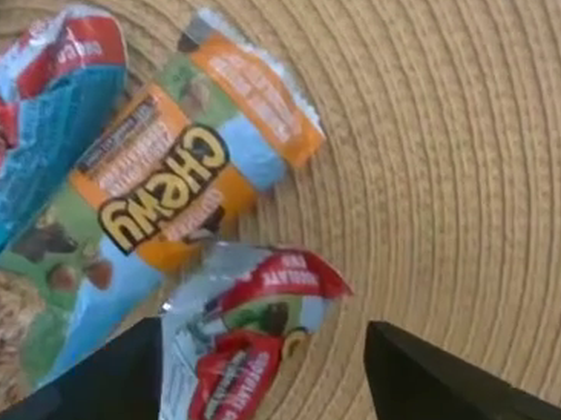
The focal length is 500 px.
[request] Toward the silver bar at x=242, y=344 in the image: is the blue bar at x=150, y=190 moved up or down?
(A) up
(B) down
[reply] B
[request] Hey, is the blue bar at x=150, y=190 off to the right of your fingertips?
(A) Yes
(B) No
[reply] B
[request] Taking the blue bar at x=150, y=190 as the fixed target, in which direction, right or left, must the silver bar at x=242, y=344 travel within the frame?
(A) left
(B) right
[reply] A
